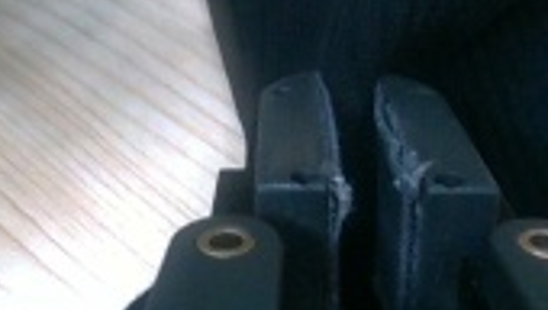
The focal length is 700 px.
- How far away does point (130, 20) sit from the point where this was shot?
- 15.8 centimetres
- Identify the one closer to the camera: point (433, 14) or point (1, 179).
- point (433, 14)
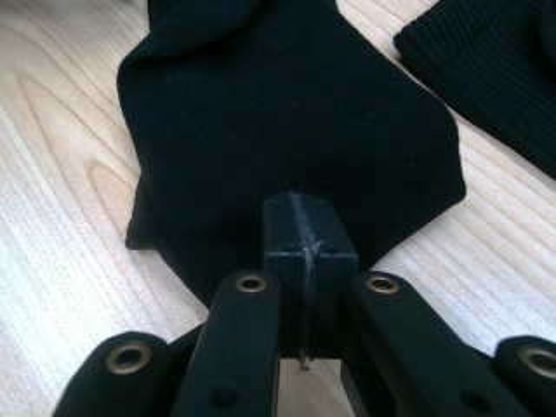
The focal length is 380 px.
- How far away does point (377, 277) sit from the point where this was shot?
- 7.5 centimetres
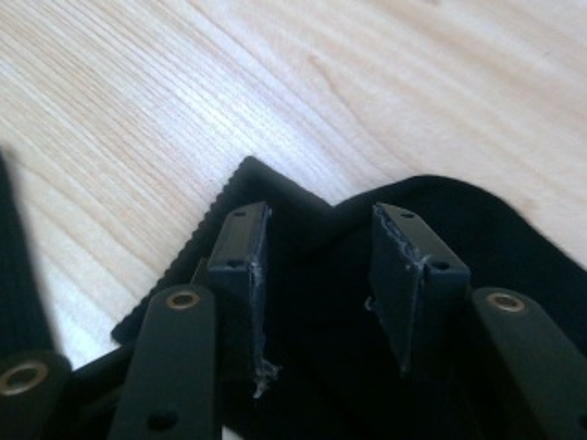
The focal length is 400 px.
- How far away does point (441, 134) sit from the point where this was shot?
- 14.9 centimetres
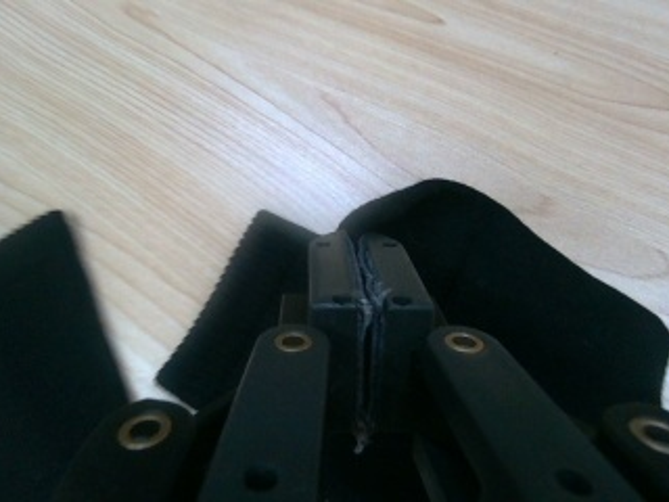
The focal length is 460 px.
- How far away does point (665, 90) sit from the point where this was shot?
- 18.0 centimetres
